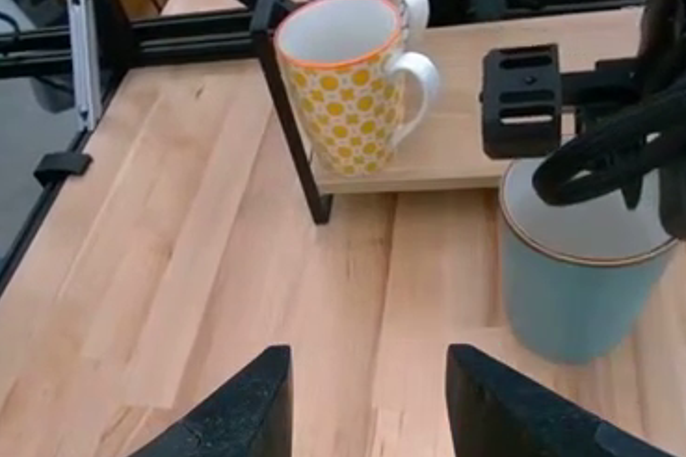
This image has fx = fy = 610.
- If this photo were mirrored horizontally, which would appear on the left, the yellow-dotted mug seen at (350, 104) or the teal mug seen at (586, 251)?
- The teal mug.
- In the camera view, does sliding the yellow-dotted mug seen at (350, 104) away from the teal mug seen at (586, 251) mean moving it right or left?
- Left.
